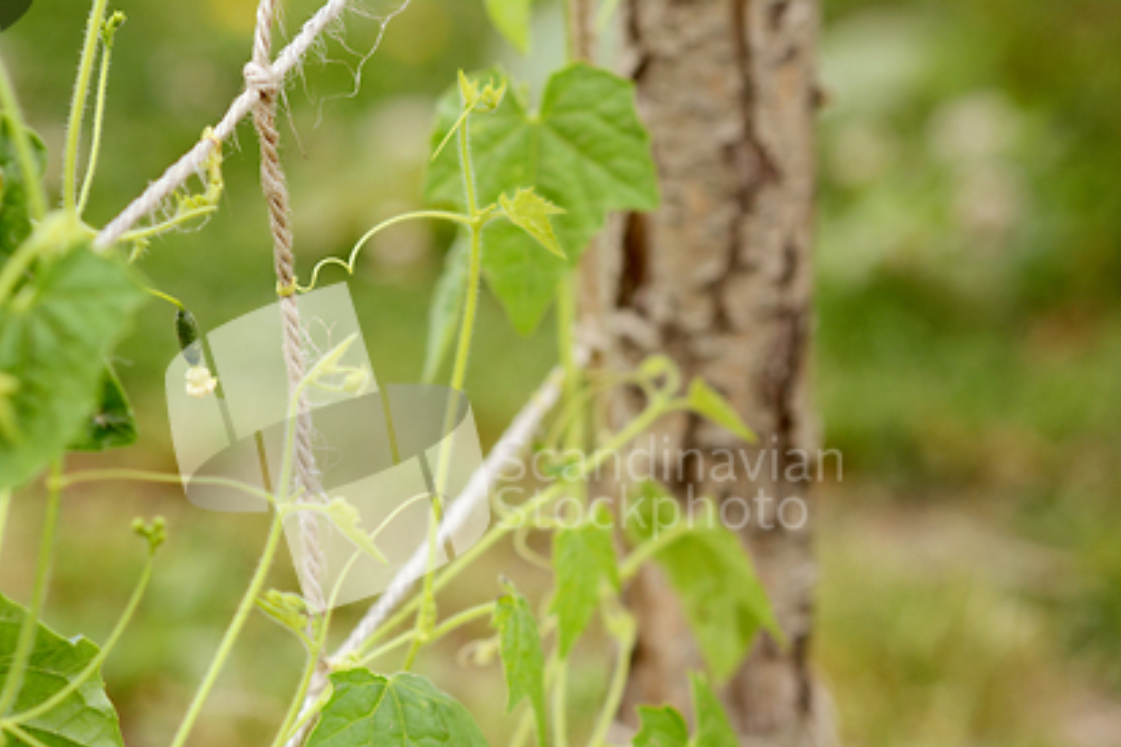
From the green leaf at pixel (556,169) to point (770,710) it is 0.225 meters.
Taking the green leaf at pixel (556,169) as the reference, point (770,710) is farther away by 0.122 meters.
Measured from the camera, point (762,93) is 0.424 meters away.
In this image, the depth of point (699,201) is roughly 0.435 meters.
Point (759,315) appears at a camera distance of 0.449 meters.
